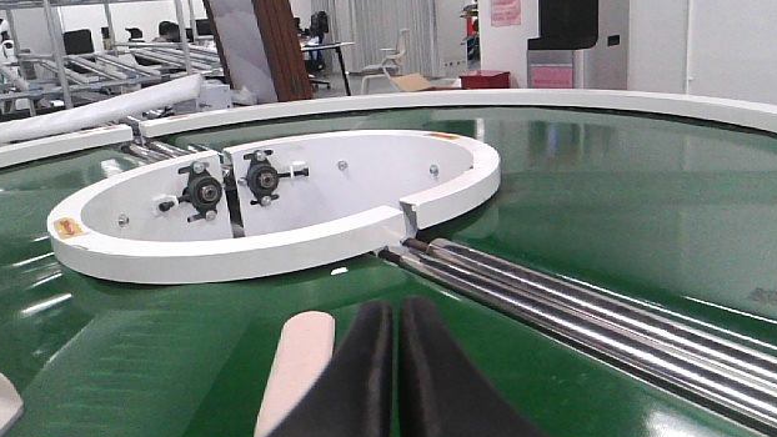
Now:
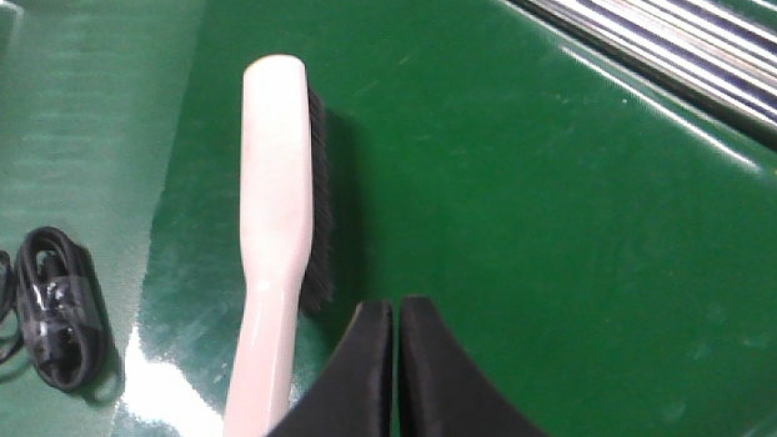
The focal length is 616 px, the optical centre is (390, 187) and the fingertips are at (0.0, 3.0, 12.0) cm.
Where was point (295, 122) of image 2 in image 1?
[319, 352]
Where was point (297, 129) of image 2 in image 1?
[321, 356]
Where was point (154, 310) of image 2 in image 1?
out of view
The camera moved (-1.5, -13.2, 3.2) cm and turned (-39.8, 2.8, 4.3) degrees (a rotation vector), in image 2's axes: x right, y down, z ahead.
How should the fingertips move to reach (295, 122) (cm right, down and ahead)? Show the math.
In image 1: (319, 352)
Lens distortion: small
With the camera's turn undone = (319, 352) rotated by (39.8, -2.8, -4.3) degrees = (278, -91)
Disparity in y = -91 − 122 = -213 px
Pixels from centre = -91 − 187 = -278 px
Depth = (focal length × move down − pixels from centre × move ahead) / disparity = (616 × (-13.2) − (-278) × 3.2) / (-213) = (-8131.2 − (-889.6)) / (-213) = -7241.6 / (-213) = 34.0 cm
Right of the camera = (x − centre x) × depth / focal length = (295 − 390) × 34.0 / 616 = -5.2 cm
Down from the camera = (y − centre y) × depth / focal length = (122 − 187) × 34.0 / 616 = -3.6 cm
Offset = (right, down, depth) − fingertips = (-5.2, -3.6, 34.0) − (0.0, 3.0, 12.0) = (-5.2, -6.6, 22.0) cm
Between the fingers? no
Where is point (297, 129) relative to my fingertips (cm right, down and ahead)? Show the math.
In image 1: (321, 356)
Lens distortion: small
With the camera's turn undone = (321, 356) rotated by (39.8, -2.8, -4.3) degrees = (281, -87)
Disparity in y = -87 − 129 = -216 px
Pixels from centre = -87 − 187 = -274 px
Depth = (focal length × move down − pixels from centre × move ahead) / disparity = (616 × (-13.2) − (-274) × 3.2) / (-216) = (-8131.2 − (-876.8)) / (-216) = -7254.4 / (-216) = 33.6 cm
Right of the camera = (x − centre x) × depth / focal length = (297 − 390) × 33.6 / 616 = -5.1 cm
Down from the camera = (y − centre y) × depth / focal length = (129 − 187) × 33.6 / 616 = -3.2 cm
Offset = (right, down, depth) − fingertips = (-5.1, -3.2, 33.6) − (0.0, 3.0, 12.0) = (-5.1, -6.2, 21.6) cm
Between the fingers? no
